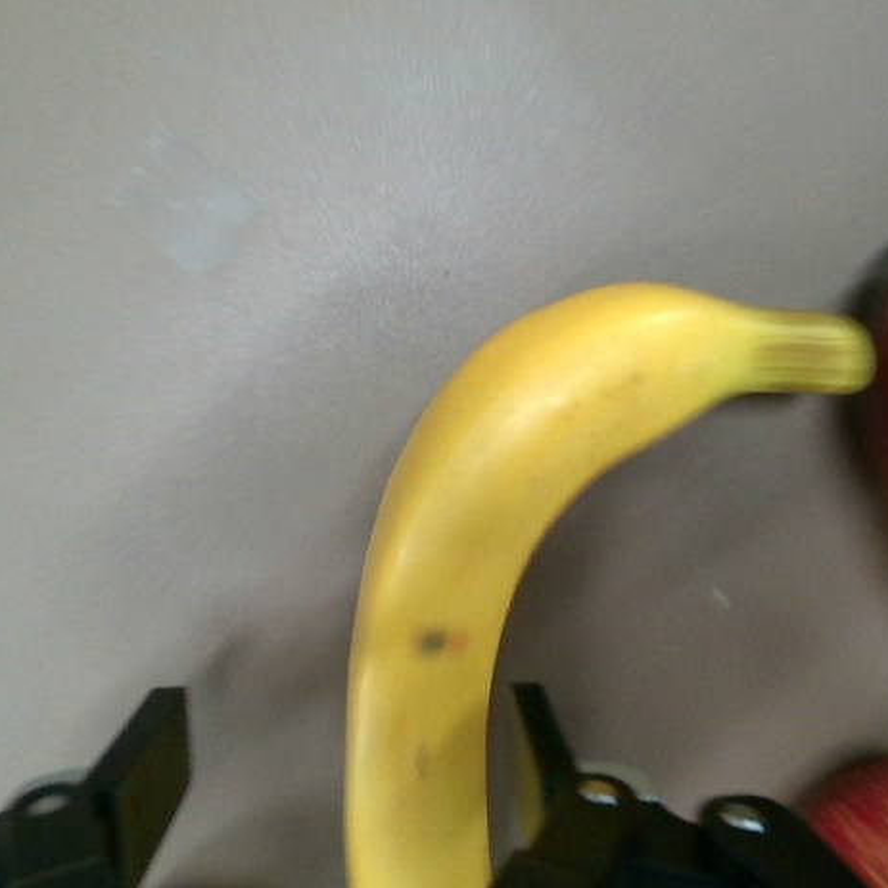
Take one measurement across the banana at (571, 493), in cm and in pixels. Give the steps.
Real span ≈ 13.3 cm
Opposite edges: (345, 794), (718, 299)
Apparent span = sqrt((718 - 345)^2 + (794 - 299)^2) = 620 px
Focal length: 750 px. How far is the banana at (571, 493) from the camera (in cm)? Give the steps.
Distance from the camera = focal length * real span / apparent span = 750 * 13.3 / 620 = 16.1 cm
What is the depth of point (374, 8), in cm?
17.3
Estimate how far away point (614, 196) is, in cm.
17.9
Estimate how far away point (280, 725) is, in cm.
19.4
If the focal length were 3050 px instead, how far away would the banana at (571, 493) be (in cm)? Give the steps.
Distance from the camera = focal length * real span / apparent span = 3050 * 13.3 / 620 = 65.4 cm
